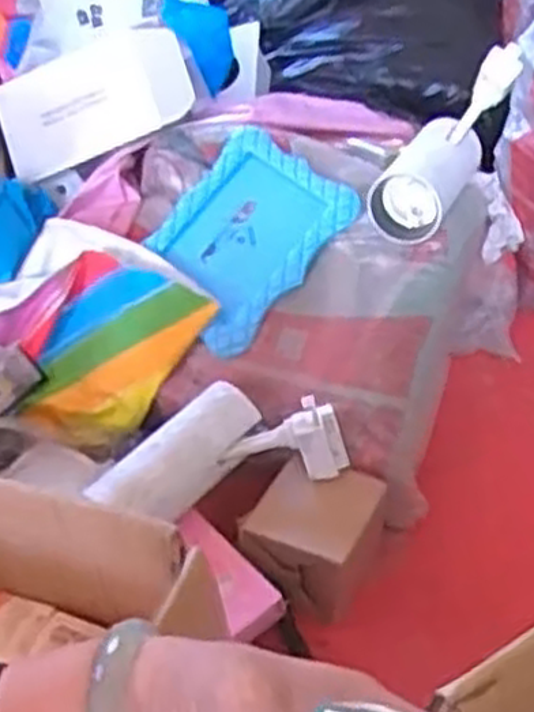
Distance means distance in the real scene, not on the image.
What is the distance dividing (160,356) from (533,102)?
531mm

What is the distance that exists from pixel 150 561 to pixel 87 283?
1.653 feet

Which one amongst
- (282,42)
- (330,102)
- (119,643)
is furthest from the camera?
(282,42)

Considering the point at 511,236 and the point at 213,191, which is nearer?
the point at 213,191

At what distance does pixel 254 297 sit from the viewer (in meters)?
1.050

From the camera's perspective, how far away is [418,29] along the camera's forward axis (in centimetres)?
141.5

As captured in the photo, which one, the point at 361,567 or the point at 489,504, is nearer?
the point at 361,567

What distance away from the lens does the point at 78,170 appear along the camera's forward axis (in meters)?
1.202

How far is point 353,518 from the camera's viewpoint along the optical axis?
95.9 centimetres

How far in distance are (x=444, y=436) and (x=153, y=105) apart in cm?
52.3

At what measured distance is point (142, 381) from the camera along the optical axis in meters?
1.064

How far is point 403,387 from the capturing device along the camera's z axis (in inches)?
38.71

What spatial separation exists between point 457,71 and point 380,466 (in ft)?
2.141

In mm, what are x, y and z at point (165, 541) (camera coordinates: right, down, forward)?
(-61, 113, 611)

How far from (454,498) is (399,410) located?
25.0 cm

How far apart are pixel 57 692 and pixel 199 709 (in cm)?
6.9

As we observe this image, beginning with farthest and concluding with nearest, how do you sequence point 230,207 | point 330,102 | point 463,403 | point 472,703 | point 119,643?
1. point 330,102
2. point 463,403
3. point 230,207
4. point 472,703
5. point 119,643

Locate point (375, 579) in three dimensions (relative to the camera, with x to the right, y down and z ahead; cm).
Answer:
(10.3, 21.2, 93.6)

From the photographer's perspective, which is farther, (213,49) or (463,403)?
(213,49)

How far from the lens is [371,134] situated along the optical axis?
124.1cm

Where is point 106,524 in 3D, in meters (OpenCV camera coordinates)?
(-0.099, 0.105, 0.625)

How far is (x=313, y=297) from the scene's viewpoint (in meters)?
1.071

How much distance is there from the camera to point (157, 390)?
1056 millimetres
